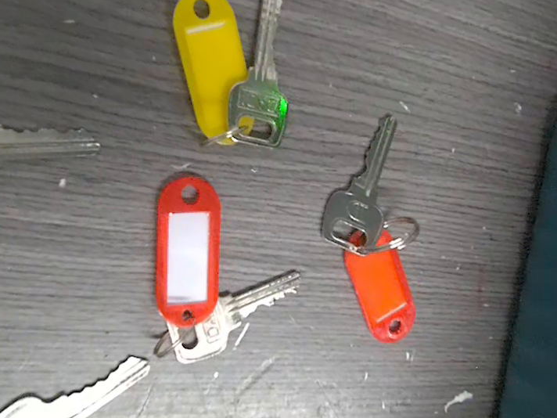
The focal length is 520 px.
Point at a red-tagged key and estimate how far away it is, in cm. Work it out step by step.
Location: (186, 202)
Opposite edges: (185, 327), (190, 176)
Size in pixels = √((190 − 185)² + (327 − 176)²) = 151 px
True size ≈ 5.0 cm
Distance = focal length × true size ÷ size in pixels = 520 × 5.0 ÷ 151 = 17.2 cm
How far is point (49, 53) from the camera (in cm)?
16.2
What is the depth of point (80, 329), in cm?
17.4
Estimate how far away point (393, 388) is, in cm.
22.7
